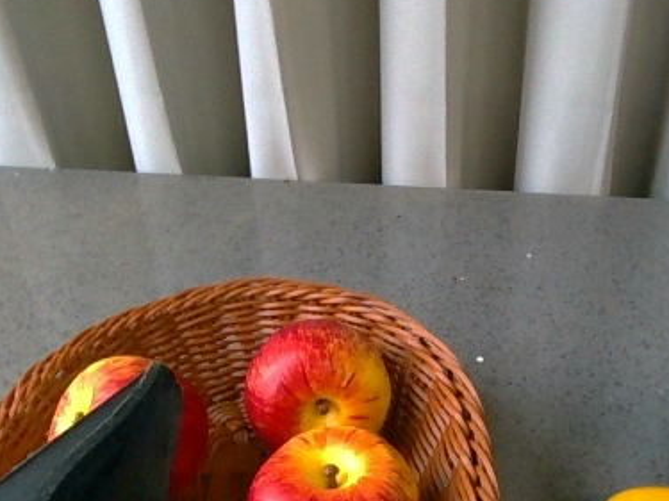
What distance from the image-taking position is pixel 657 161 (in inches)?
26.30

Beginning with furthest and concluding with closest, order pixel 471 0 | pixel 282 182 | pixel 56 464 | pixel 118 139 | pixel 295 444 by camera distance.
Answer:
pixel 118 139 → pixel 282 182 → pixel 471 0 → pixel 295 444 → pixel 56 464

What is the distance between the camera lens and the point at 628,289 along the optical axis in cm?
53.2

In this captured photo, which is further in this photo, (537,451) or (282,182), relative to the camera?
(282,182)

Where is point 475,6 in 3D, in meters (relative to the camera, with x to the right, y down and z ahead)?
(0.122, -0.211, 0.602)

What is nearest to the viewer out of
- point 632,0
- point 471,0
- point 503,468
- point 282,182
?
point 503,468

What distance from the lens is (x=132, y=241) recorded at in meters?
0.632

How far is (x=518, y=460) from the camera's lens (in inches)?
15.73

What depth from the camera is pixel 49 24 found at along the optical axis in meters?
0.702

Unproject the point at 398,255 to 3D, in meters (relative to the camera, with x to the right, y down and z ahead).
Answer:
(0.054, 0.004, 0.589)

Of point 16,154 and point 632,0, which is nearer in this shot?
point 632,0

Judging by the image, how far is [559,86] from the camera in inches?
23.90

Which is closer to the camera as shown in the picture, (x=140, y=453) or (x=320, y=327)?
(x=140, y=453)

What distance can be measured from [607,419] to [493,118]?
344 millimetres

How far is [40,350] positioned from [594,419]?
1.227 feet

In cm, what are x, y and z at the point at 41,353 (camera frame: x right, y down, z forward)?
(-20.0, 7.1, 50.8)

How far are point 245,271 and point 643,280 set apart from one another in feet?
1.035

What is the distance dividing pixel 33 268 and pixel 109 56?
236mm

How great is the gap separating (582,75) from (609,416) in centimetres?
30.6

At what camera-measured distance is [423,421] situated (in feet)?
1.187

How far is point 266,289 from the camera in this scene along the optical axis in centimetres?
43.0

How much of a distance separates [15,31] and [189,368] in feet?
1.397

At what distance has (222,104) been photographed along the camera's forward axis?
720 mm
